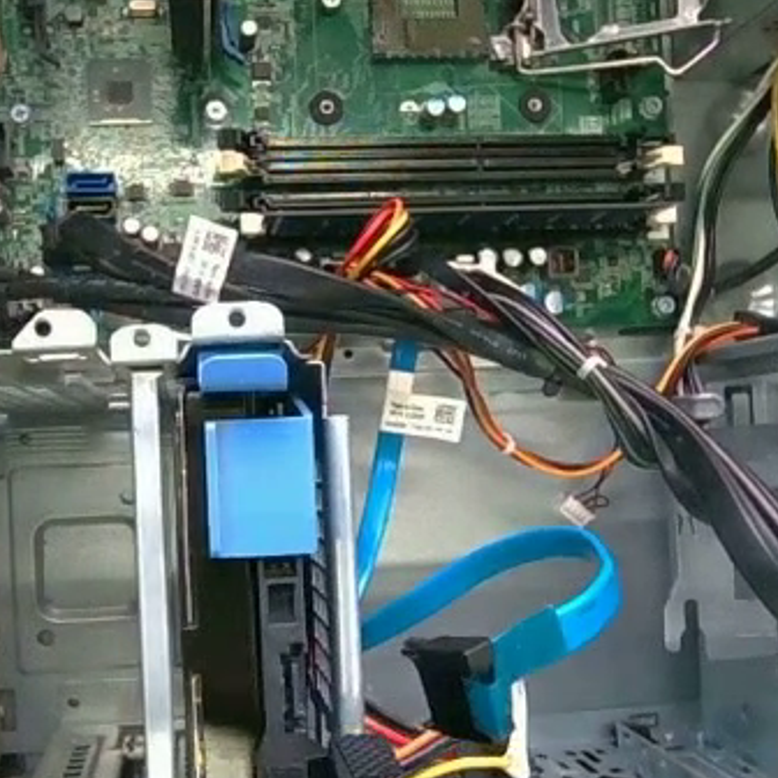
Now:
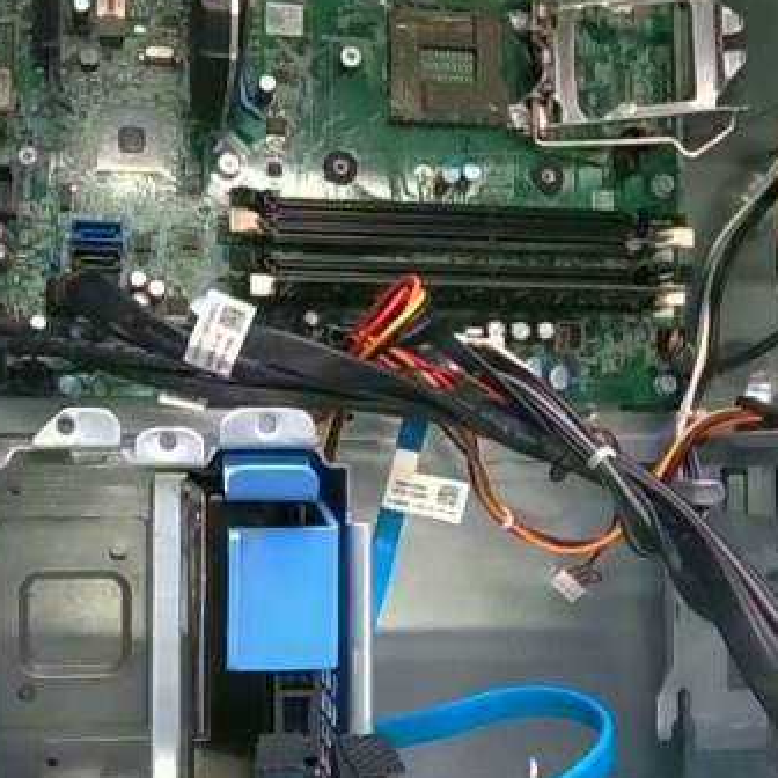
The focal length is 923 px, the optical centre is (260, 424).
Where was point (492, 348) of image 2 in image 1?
[483, 273]
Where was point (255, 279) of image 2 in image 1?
[245, 218]
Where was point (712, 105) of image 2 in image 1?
[694, 20]
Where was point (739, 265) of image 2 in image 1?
[734, 183]
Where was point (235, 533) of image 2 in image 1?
[211, 424]
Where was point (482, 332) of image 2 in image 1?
[473, 259]
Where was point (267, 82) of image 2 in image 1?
[249, 27]
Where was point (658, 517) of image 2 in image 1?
[651, 424]
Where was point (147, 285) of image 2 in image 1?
[140, 232]
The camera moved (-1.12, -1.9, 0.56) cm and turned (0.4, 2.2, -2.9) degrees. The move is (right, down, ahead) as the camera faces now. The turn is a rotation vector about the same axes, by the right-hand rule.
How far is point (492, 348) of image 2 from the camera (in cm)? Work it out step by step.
Same point in image 1: (483, 273)
Lens distortion: small
With the camera's turn undone = (483, 273) rotated by (-0.4, -2.2, 2.9) degrees = (453, 291)
Shift in y = 291 − 348 = -57 px
Pixels from centre = 291 − 424 = -133 px
Depth = (focal length × move down − pixels from centre × move ahead) / shift = (923 × (-1.9) − (-133) × 0.56) / (-57) = (-1753.7 − (-74.48)) / (-57) = -1679.22 / (-57) = 29.5 cm
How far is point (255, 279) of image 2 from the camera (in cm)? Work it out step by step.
Same point in image 1: (245, 218)
Lens distortion: small
With the camera's turn undone = (245, 218) rotated by (-0.4, -2.2, 2.9) degrees = (220, 223)
Shift in y = 223 − 279 = -56 px
Pixels from centre = 223 − 424 = -201 px
Depth = (focal length × move down − pixels from centre × move ahead) / shift = (923 × (-1.9) − (-201) × 0.56) / (-56) = (-1753.7 − (-112.56)) / (-56) = -1641.14 / (-56) = 29.3 cm
